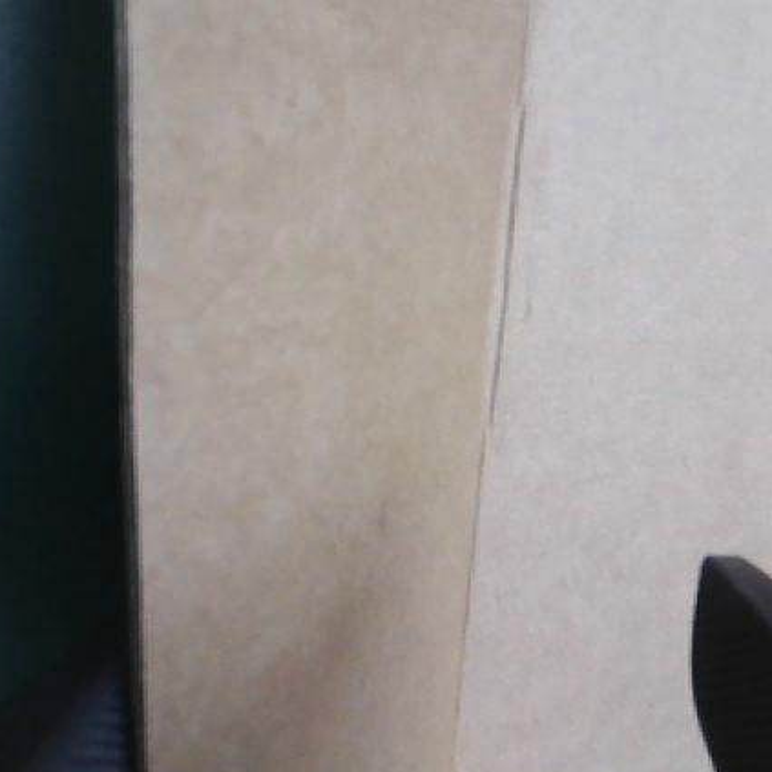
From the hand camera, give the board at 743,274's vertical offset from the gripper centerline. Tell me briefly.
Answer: Moving 2.3 cm up aligns it.
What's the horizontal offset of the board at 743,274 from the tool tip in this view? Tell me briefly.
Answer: Around 6.9 cm right.
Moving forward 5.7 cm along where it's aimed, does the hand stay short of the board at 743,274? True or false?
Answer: True
